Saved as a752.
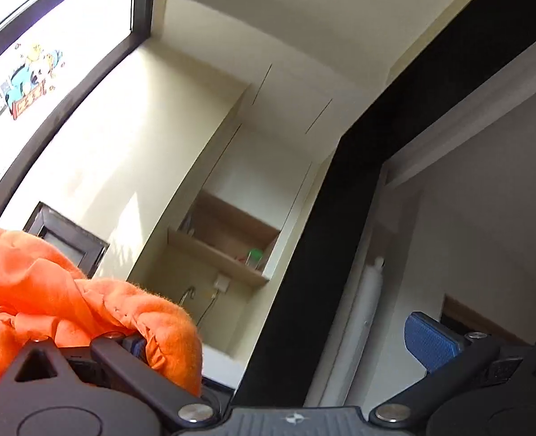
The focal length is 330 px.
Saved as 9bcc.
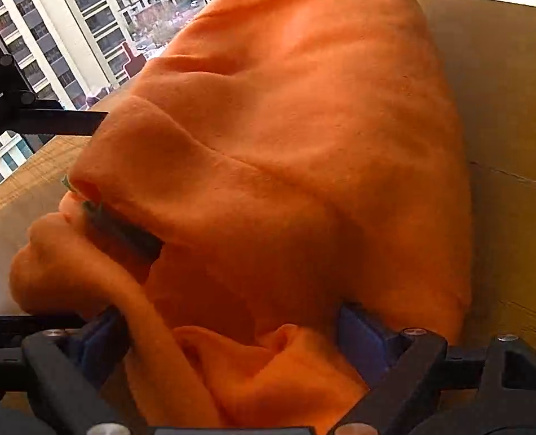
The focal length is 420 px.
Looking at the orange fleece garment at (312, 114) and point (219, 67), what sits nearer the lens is the orange fleece garment at (312, 114).
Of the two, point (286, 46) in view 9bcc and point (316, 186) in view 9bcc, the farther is point (286, 46) in view 9bcc.
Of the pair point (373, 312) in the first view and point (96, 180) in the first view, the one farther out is point (373, 312) in the first view.
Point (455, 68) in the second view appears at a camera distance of 0.3 m.
